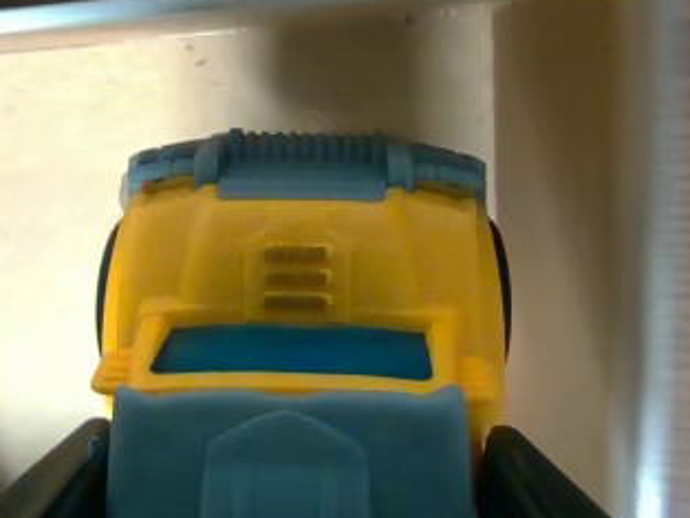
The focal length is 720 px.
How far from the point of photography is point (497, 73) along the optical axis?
0.638ft

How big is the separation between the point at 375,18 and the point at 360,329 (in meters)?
0.127

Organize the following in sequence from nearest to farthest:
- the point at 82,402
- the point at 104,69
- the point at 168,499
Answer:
the point at 168,499 < the point at 104,69 < the point at 82,402

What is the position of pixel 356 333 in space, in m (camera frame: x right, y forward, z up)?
(0.001, 0.087, -0.009)

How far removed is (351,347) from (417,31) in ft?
0.425

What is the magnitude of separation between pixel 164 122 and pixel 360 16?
6.2 cm

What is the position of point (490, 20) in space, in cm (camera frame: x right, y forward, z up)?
(3.9, 19.1, 6.4)

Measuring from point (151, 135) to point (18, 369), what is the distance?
8.7 cm

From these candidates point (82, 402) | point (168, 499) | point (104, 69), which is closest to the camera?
point (168, 499)

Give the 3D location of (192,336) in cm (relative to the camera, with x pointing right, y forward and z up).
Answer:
(-1.8, 8.6, -0.9)

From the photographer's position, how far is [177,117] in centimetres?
19.8

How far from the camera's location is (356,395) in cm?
8.0

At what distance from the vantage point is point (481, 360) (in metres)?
0.089

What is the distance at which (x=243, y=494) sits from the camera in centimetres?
7.8

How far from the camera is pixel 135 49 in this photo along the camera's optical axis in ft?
0.633

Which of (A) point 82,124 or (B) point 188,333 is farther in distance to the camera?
(A) point 82,124

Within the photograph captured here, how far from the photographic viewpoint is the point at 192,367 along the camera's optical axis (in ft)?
0.275

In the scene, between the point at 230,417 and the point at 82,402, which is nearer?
the point at 230,417

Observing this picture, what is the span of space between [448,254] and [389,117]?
0.371ft

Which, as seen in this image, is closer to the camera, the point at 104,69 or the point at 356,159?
the point at 356,159

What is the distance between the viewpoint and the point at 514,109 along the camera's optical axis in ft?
0.617

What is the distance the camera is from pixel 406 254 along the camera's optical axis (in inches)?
3.55

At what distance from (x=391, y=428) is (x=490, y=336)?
0.020m
